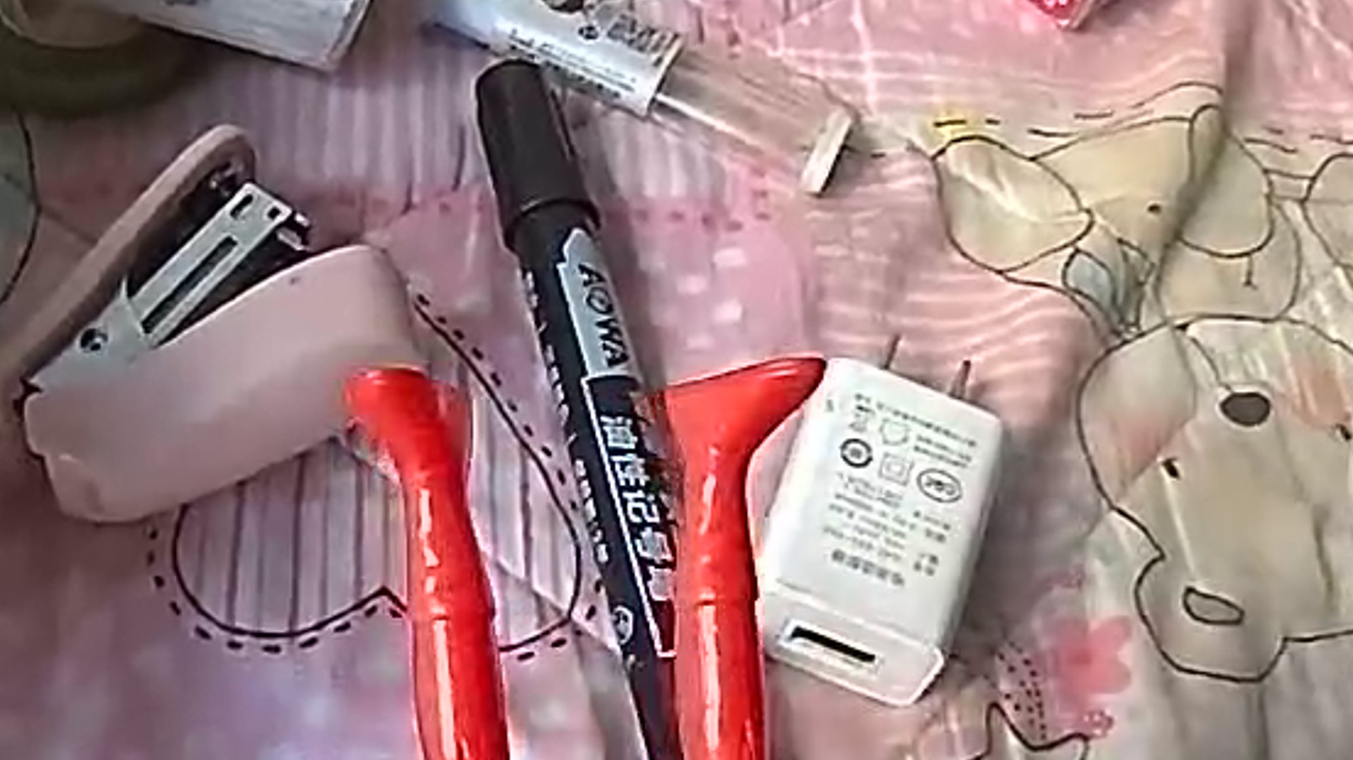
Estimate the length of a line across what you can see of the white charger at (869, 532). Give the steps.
Actual span ≈ 4.7 cm
Opposite edges: (826, 679), (915, 381)
Span in pixels = √((915 − 826)² + (679 − 381)²) = 311 px
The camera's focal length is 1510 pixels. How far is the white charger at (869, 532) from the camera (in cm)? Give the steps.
Distance from the camera = focal length × actual span ÷ span in pixels = 1510 × 4.7 ÷ 311 = 22.8 cm
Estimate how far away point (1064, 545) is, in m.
0.240
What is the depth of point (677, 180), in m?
0.263
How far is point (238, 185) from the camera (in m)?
0.222
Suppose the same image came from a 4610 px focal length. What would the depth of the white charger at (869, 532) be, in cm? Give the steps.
Distance from the camera = focal length × actual span ÷ span in pixels = 4610 × 4.7 ÷ 311 = 69.7 cm
